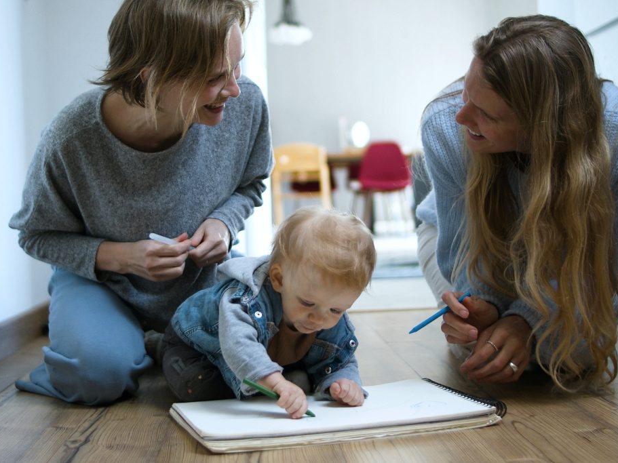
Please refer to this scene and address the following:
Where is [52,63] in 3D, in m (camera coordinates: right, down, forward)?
(-0.81, -0.53, 2.08)

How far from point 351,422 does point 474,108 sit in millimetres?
582

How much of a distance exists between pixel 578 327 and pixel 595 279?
9 centimetres

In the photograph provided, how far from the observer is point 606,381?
127 cm

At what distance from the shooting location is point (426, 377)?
1363mm

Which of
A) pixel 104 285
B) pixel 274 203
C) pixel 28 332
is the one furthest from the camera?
pixel 274 203

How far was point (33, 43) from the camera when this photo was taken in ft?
6.54

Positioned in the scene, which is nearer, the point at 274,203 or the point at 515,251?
the point at 515,251

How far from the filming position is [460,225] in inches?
53.7

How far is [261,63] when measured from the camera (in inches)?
109

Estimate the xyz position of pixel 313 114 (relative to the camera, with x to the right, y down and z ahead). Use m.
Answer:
(0.05, -1.26, 7.10)

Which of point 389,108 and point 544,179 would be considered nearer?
point 544,179

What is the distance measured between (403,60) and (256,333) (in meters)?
6.46

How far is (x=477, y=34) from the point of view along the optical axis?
4.13 feet

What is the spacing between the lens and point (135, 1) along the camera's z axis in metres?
1.16

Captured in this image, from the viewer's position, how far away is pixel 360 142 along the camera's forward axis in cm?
651

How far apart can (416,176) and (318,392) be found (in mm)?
783

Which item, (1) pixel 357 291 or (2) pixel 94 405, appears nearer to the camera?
(1) pixel 357 291

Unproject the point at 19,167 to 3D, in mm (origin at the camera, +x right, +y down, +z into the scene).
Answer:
(-827, -182, 1893)

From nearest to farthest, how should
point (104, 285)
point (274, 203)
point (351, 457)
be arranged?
point (351, 457) < point (104, 285) < point (274, 203)

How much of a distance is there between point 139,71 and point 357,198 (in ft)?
19.2

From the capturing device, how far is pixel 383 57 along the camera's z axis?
7.12m

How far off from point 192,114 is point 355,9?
250 inches
